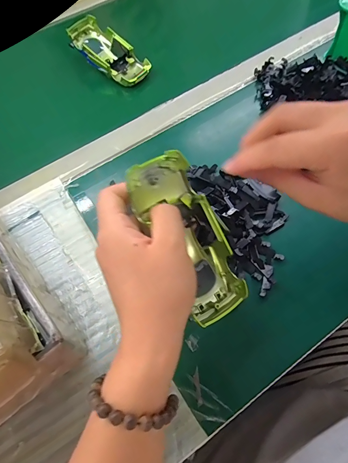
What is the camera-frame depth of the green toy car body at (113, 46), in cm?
47.2
